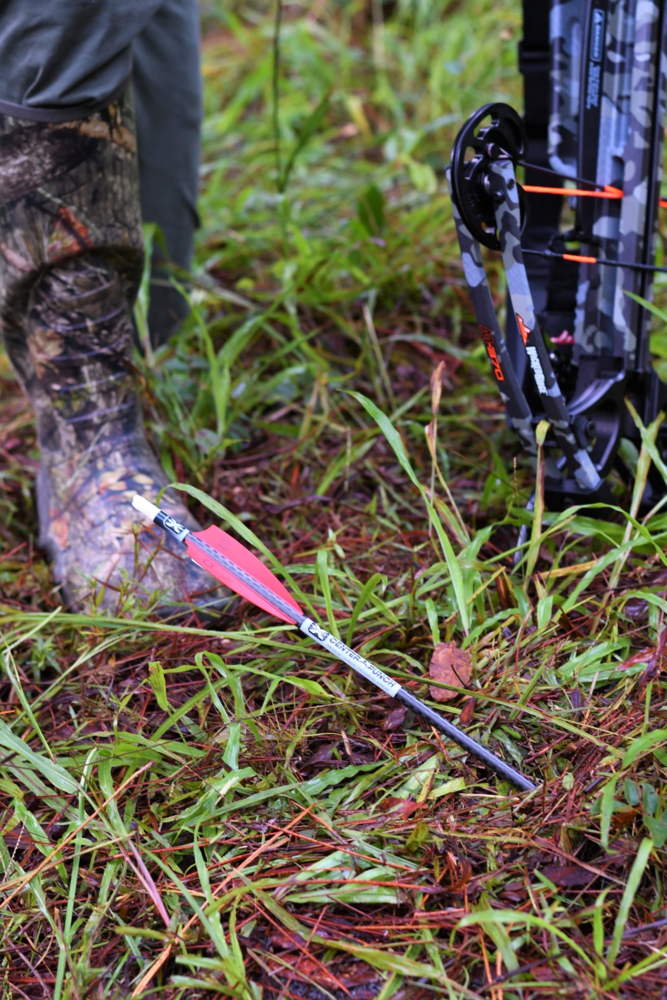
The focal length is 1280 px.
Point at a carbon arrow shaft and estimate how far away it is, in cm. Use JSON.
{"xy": [336, 646], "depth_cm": 91.9}
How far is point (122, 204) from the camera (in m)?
1.144
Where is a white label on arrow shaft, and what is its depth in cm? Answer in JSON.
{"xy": [350, 657], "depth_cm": 91.9}
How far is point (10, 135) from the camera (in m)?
1.060
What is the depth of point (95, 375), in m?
1.184
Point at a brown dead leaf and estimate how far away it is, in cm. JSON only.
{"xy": [449, 669], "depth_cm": 97.2}
